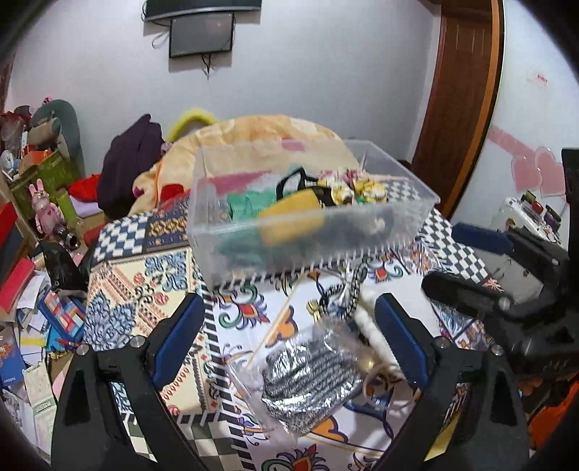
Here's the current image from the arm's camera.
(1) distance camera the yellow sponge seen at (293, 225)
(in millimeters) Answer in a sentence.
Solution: That's 171 millimeters.
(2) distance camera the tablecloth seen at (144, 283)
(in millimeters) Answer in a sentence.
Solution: That's 192 millimeters.
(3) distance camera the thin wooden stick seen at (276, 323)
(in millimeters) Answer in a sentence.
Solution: That's 179 millimeters.
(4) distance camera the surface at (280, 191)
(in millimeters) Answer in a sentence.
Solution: That's 246 millimeters.
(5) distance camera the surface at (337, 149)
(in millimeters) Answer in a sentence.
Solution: That's 309 millimeters.
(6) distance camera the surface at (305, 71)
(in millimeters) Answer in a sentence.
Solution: That's 1291 millimeters.
